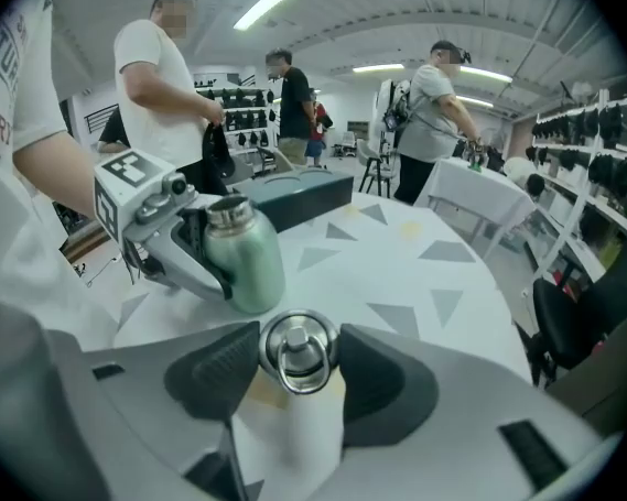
(1) Can you tell me which is farther away, point x=392, y=287 or point x=179, y=257?
(A) point x=392, y=287 (B) point x=179, y=257
Solution: (A)
(2) Can you tell me which is farther away, point x=382, y=314 or point x=246, y=218?
(A) point x=246, y=218 (B) point x=382, y=314
Solution: (B)
(3) Can you tell me which is farther away, point x=325, y=243 or point x=288, y=130?
(A) point x=325, y=243 (B) point x=288, y=130
Solution: (B)
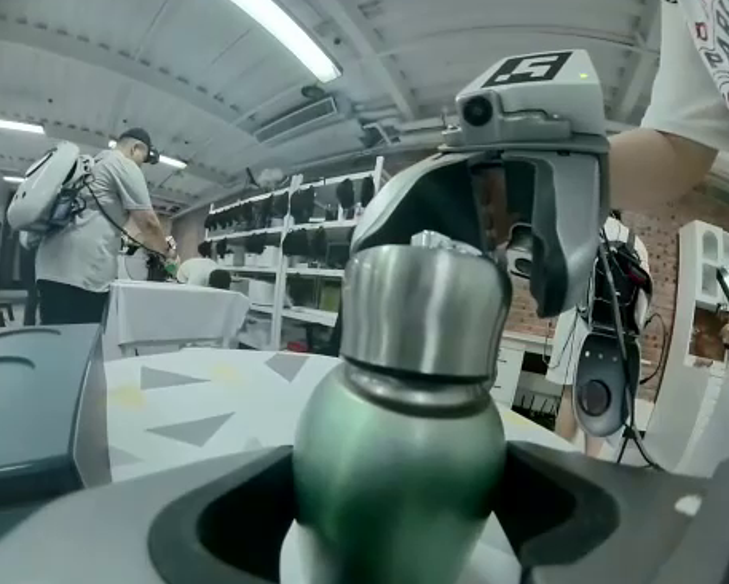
(4) Can you tell me which is farther away, point x=563, y=363 or point x=370, y=112?
(A) point x=370, y=112 (B) point x=563, y=363
Solution: (A)
(5) Can you tell me which is farther away, point x=225, y=370 or point x=303, y=280?
(A) point x=225, y=370 (B) point x=303, y=280
Solution: (B)
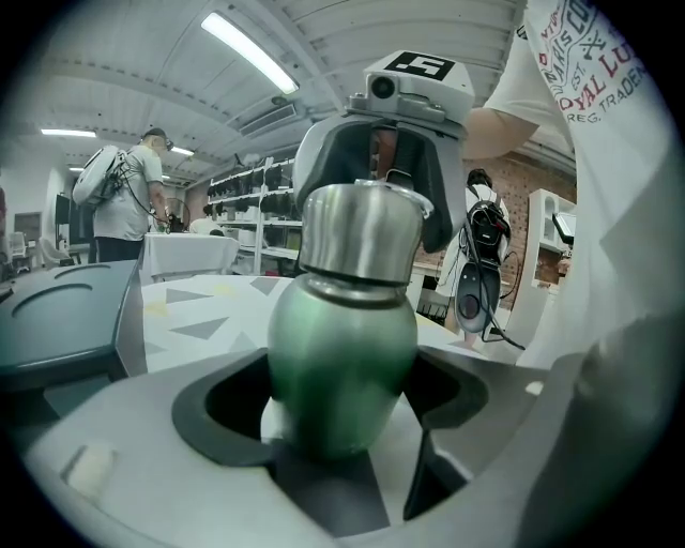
(6) Can you tell me which is farther away, point x=223, y=271 or point x=276, y=147?
(A) point x=223, y=271 (B) point x=276, y=147
Solution: (B)
(7) Can you tell me which is farther away, point x=438, y=338 or point x=268, y=283?
(A) point x=438, y=338 (B) point x=268, y=283
Solution: (B)
